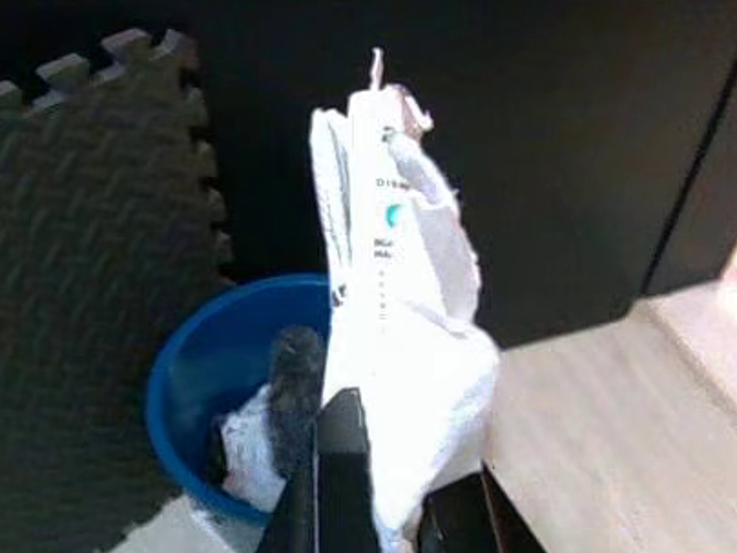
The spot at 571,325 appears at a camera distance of 101 cm.
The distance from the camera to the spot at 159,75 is 53 cm.
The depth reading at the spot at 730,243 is 103 cm.
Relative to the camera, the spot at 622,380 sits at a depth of 97 cm.
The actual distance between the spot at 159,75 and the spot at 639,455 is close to 69 cm.
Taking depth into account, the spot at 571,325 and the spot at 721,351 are 19 cm apart.
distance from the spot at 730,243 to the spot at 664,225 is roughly 15 cm
